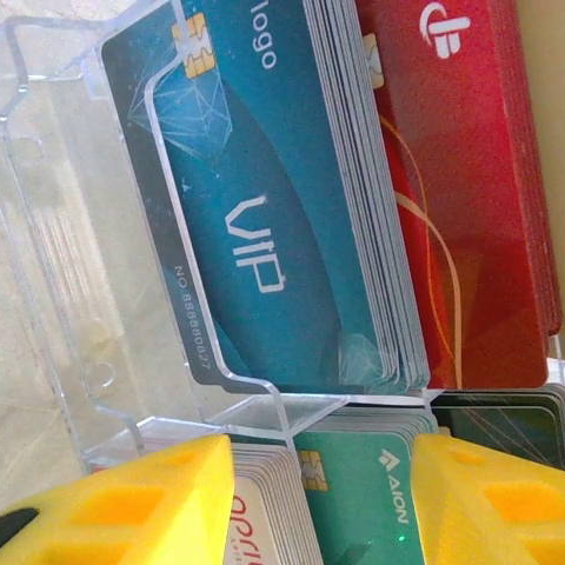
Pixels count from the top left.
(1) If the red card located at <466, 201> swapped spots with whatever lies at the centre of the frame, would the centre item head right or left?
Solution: right
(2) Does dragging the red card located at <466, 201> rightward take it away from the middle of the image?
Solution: yes
